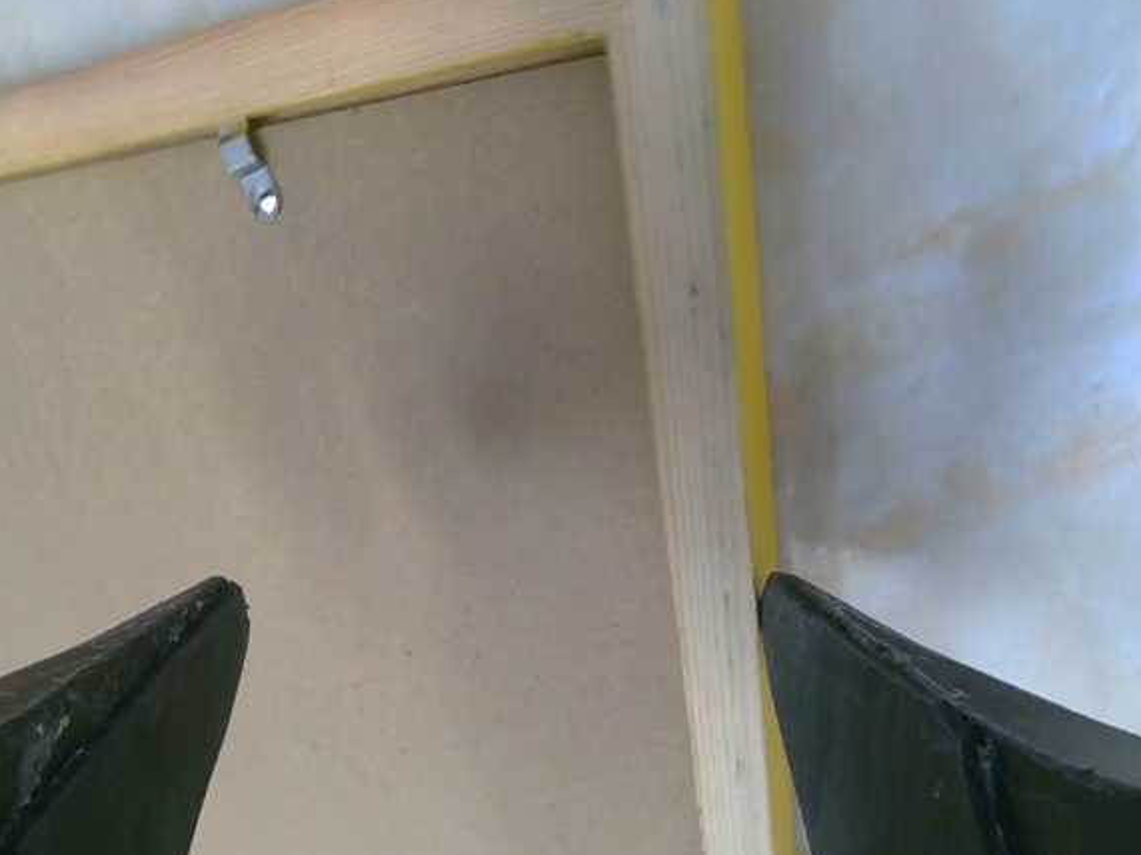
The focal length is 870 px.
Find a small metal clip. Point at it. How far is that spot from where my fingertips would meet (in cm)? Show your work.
Where the fingertips would meet: pixel (501, 593), depth: about 14.9 cm
Small metal clip: pixel (244, 162), depth: about 17.2 cm
Forward = object depth - fingertip depth = 17.2 - 14.9 = 2.3 cm
Right of the fingertips: about -5.2 cm
Down from the fingertips: about -8.2 cm
Straight-line distance = sqrt(forward^2 + right^2 + down^2) = sqrt(2.3^2 + (-5.2)^2 + (-8.2)^2) = 10.0 cm
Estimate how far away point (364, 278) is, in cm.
17.2
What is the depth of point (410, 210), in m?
0.162
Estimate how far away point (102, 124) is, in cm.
18.2
